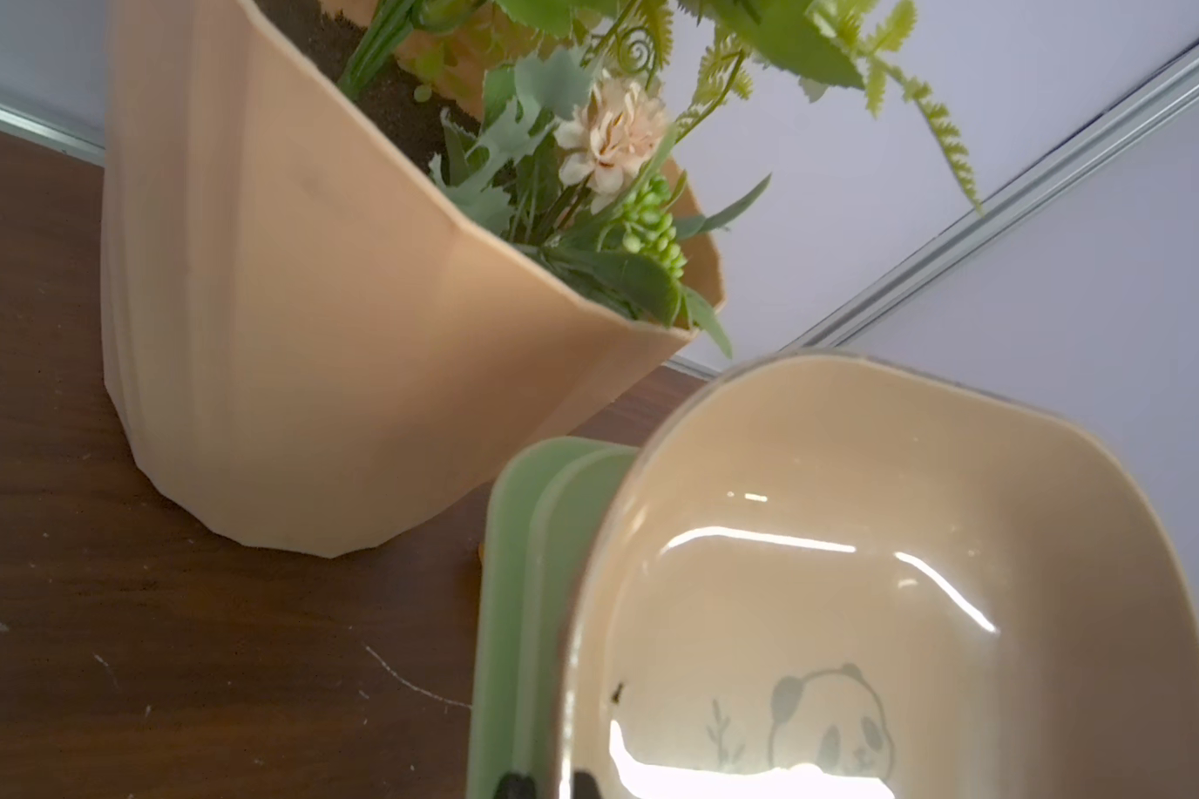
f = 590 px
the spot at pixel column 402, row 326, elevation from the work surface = 6.1 inches
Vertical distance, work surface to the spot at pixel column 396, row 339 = 5.9 inches
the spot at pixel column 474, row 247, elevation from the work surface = 7.1 inches
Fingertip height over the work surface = 6.1 inches
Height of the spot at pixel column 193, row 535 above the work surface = 0.0 inches
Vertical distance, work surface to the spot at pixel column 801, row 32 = 9.6 inches
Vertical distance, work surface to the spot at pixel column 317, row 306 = 5.7 inches
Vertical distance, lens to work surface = 9.4 inches
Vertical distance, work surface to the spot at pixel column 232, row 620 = 0.0 inches
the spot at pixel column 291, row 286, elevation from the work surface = 5.7 inches
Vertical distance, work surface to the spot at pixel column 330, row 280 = 6.0 inches
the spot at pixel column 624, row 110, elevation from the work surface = 8.0 inches
